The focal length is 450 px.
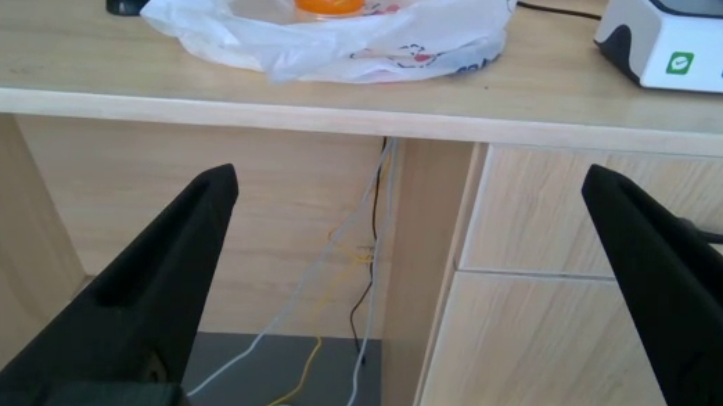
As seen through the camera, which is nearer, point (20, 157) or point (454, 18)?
point (454, 18)

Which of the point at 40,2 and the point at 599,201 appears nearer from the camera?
the point at 599,201

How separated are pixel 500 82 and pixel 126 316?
33.6 cm

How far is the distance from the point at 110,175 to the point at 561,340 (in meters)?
0.89

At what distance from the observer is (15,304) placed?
92.2 cm

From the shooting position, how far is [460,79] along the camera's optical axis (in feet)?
1.17

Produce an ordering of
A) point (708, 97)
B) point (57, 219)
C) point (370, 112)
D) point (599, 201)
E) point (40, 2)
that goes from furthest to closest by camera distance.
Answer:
point (57, 219) → point (40, 2) → point (708, 97) → point (370, 112) → point (599, 201)

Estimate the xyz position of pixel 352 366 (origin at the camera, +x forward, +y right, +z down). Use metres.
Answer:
(1.150, -0.022, 0.412)

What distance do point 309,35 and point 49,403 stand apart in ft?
0.78

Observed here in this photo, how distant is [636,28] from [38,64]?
472mm

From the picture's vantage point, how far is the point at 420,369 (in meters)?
0.53

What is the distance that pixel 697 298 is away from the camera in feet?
0.27

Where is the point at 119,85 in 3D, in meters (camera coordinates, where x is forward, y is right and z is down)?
(0.325, -0.171, -0.083)

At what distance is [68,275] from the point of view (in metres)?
1.06

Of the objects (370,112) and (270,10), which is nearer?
(370,112)

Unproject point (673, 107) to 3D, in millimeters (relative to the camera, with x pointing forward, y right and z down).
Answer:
(336, 239, -73)

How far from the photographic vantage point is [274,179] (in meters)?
0.92

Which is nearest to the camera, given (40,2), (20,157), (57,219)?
(40,2)

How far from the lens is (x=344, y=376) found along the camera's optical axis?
113.7 cm

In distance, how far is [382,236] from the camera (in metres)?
0.96

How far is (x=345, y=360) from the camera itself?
3.798 ft

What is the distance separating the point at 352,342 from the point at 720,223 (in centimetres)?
94.7
